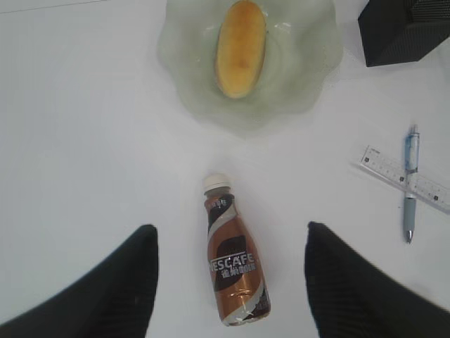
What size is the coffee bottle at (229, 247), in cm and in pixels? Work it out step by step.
Actual size ≈ 16.4 cm
Edges: (212, 174), (248, 322)
Size in the image = √((248 − 212)² + (322 − 174)²) = 152 px
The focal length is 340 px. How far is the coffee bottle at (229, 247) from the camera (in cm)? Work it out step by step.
Distance = focal length × actual size / size in the image = 340 × 16.4 / 152 = 36.7 cm
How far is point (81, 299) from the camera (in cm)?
7.5
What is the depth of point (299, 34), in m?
0.46
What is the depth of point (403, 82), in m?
0.46
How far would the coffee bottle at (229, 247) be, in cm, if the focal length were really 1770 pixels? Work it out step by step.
Distance = focal length × actual size / size in the image = 1770 × 16.4 / 152 = 191.0 cm
